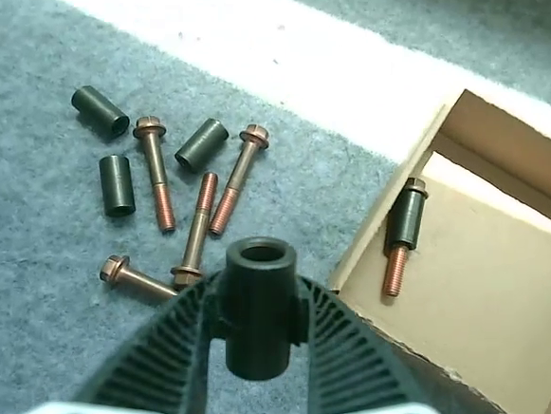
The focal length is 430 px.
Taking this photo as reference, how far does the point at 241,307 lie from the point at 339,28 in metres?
0.277

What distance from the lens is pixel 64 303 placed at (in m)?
0.248

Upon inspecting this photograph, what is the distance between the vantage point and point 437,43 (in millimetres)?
330

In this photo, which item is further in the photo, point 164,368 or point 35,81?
point 35,81

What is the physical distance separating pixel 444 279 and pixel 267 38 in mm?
210

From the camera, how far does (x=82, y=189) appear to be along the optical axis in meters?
0.270

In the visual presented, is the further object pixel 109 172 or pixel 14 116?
pixel 14 116

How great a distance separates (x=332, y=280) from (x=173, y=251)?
9.8 centimetres

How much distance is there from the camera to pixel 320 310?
10.9 cm

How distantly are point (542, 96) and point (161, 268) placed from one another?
30.3cm

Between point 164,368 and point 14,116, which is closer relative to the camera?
point 164,368

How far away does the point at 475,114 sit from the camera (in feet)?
0.886

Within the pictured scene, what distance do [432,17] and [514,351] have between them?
25.1 centimetres

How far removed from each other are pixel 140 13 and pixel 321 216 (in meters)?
0.200

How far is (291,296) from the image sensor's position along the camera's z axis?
0.375ft

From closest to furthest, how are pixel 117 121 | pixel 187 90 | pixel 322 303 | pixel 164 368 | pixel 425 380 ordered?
pixel 164 368
pixel 322 303
pixel 425 380
pixel 117 121
pixel 187 90

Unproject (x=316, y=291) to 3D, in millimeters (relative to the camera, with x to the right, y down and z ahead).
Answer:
(11, 23, 119)

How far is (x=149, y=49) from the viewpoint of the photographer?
307 mm

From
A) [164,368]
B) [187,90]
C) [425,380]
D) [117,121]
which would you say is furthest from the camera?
[187,90]

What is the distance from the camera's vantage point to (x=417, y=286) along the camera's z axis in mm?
266

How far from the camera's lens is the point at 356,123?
30.1 centimetres

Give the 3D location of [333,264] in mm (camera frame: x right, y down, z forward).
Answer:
(36, 36, 267)

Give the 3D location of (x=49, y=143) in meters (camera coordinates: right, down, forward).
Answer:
(-0.145, -0.041, 0.278)
